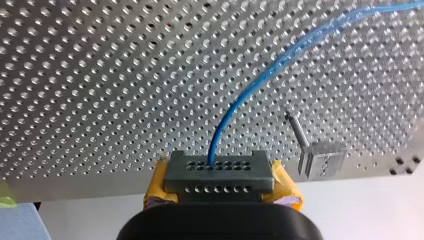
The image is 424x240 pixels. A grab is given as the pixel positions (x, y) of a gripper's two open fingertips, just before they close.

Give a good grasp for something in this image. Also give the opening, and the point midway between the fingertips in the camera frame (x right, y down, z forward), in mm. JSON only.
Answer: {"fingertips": [[300, 27], [311, 47]], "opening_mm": 31, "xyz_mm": [105, -102, 341]}

